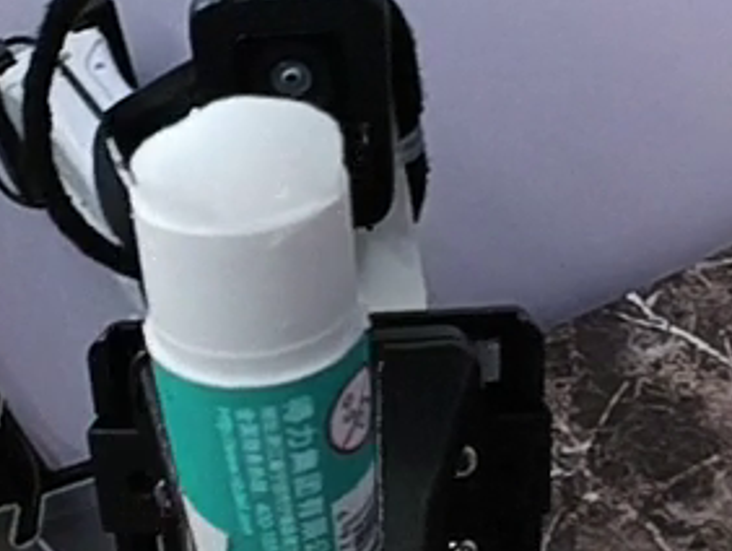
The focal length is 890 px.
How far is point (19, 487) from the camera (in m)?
0.61
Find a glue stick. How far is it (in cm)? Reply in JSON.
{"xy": [258, 346], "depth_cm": 8.4}
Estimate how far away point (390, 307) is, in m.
0.20
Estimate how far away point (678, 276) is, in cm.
63.4
